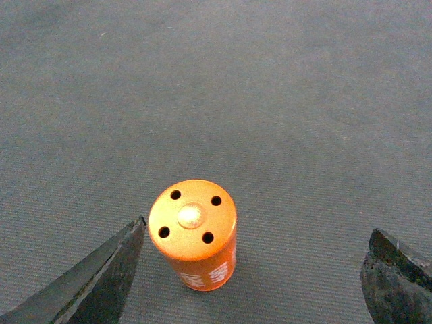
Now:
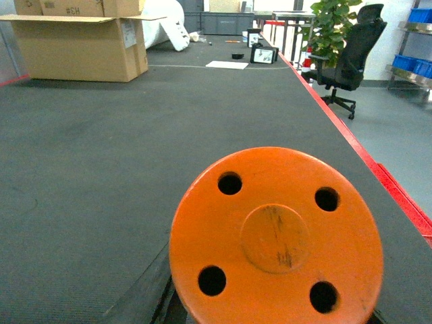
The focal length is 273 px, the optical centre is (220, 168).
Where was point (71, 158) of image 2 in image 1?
[45, 73]
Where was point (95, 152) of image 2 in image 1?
[86, 62]
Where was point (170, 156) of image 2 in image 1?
[211, 73]
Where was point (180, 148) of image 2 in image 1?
[228, 58]
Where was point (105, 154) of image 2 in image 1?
[102, 67]
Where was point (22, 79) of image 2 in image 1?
out of view
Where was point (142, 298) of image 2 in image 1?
on the gripper
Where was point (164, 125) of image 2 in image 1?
[198, 11]
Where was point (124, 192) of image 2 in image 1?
[131, 151]
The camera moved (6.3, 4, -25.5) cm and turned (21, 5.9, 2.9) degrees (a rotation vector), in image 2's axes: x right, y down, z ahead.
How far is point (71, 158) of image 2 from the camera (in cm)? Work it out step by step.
Match in image 1: (45, 73)
Lens distortion: small
Corrected for the turn = (45, 73) rotated by (-21, -5.9, -2.9) degrees = (11, 183)
Shift in x = 11 - 71 = -60 px
Pixels from centre = 11 - 220 = -209 px
Depth = (focal length · move right - pixels from centre · move ahead) / shift = (273 · 6.3 - (-209) · (-25.5)) / (-60) = (1719.9 - 5329.5) / (-60) = -3609.6 / (-60) = 60.2 cm
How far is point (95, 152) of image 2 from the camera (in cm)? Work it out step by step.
Match in image 1: (86, 62)
Lens distortion: small
Corrected for the turn = (86, 62) rotated by (-21, -5.9, -2.9) degrees = (57, 172)
Shift in x = 57 - 95 = -38 px
Pixels from centre = 57 - 220 = -163 px
Depth = (focal length · move right - pixels from centre · move ahead) / shift = (273 · 6.3 - (-163) · (-25.5)) / (-38) = (1719.9 - 4156.5) / (-38) = -2436.6 / (-38) = 64.1 cm
